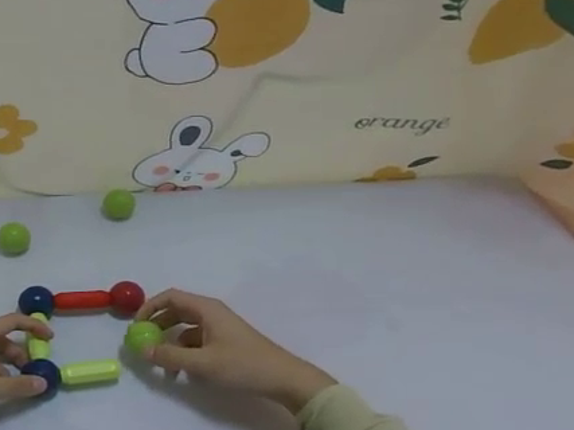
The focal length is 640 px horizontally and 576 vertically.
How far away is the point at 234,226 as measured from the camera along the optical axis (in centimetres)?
75.4

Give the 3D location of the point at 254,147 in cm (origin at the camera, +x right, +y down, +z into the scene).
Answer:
(-3.3, -7.9, 70.6)

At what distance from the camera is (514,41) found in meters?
0.675

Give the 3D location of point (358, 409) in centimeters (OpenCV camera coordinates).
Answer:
(4.4, 14.5, 48.7)

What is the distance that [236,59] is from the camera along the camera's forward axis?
57.9 centimetres

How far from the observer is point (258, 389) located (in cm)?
50.0

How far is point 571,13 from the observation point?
649mm

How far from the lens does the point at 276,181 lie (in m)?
0.786

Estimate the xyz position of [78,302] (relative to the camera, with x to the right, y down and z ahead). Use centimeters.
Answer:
(-18.4, 9.2, 57.6)

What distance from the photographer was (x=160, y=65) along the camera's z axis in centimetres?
56.5

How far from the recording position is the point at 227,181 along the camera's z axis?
755mm

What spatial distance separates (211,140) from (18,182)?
0.699 feet

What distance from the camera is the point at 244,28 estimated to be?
0.555m
